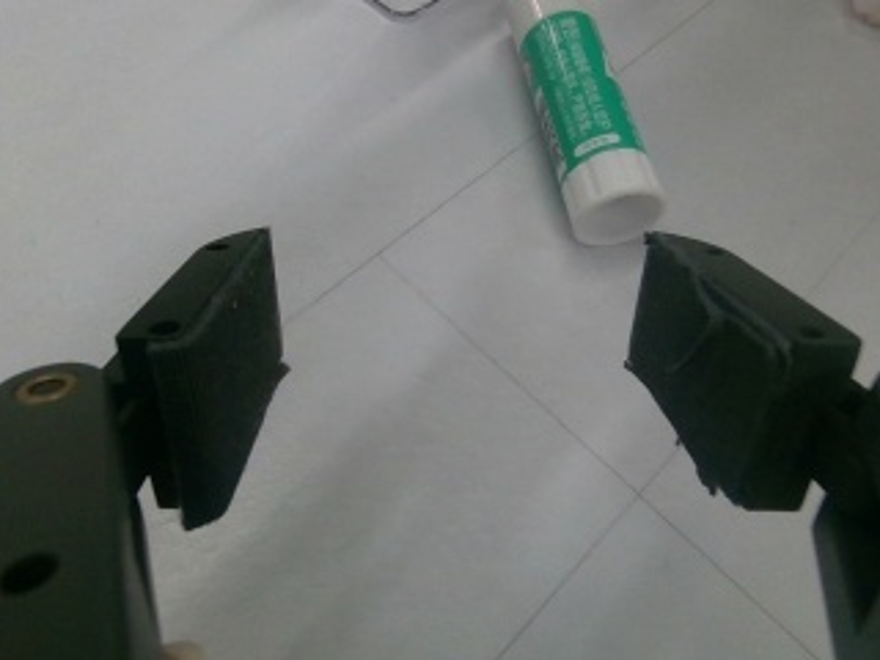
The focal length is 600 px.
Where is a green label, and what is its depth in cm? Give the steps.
Location: (587, 119)
Edge pixels: (535, 104), (610, 78)
Apparent size = √((610 - 535)² + (104 - 78)²) = 79 px
Physical size ≈ 2.2 cm
Depth = focal length × physical size / apparent size = 600 × 2.2 / 79 = 16.7 cm
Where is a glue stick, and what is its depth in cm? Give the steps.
Location: (614, 202)
Edge pixels: (541, 128), (625, 103)
Apparent size = √((625 - 541)² + (128 - 103)²) = 88 px
Physical size ≈ 2.4 cm
Depth = focal length × physical size / apparent size = 600 × 2.4 / 88 = 16.4 cm
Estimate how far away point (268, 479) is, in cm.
14.1
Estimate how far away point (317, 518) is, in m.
0.137
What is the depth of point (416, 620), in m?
0.128
